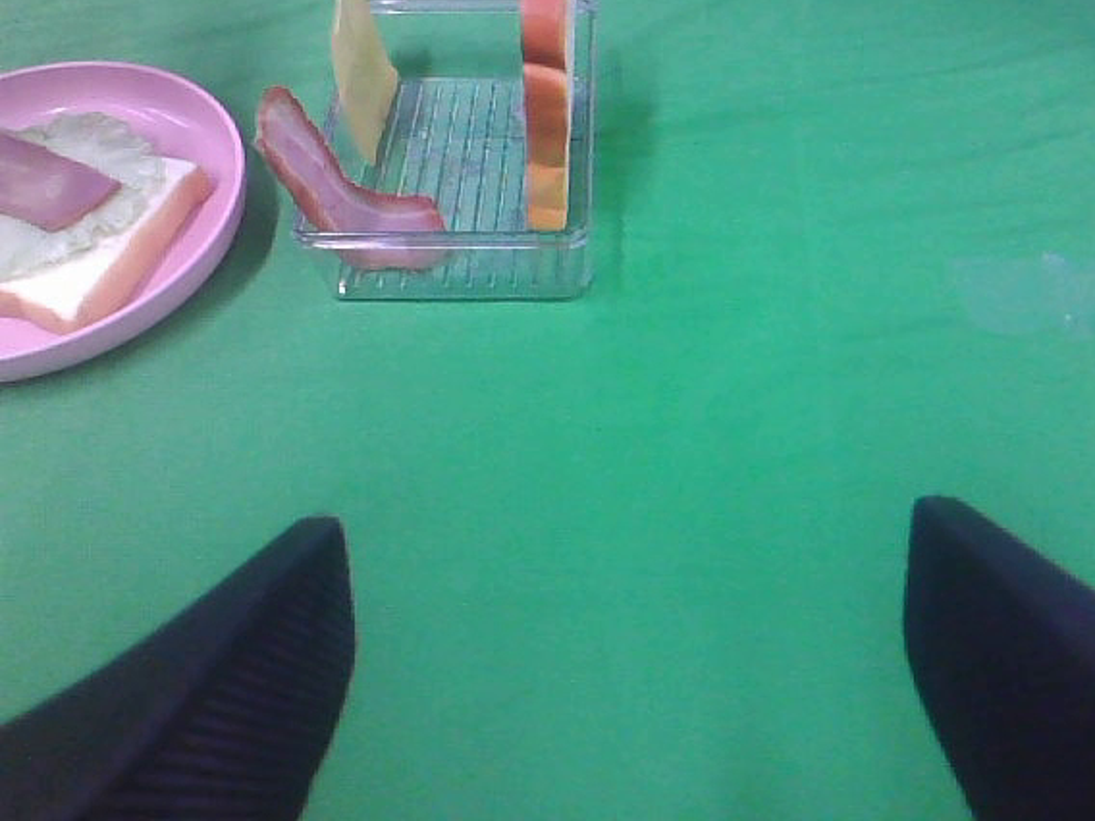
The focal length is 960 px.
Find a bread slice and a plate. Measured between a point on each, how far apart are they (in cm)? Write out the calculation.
Bread slice: at (74, 291), depth ≈ 43.7 cm
Plate: at (168, 108), depth ≈ 52.8 cm
Offset across the image ≈ 10.3 cm
Depth offset = 52.8 - 43.7 = 9.1 cm
Straight-line distance = √(offset across the image² + depth offset²) = √(10.3² + 9.1²) = 13.7 cm
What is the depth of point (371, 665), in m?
0.35
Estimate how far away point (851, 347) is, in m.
0.44
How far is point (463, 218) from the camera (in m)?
0.50
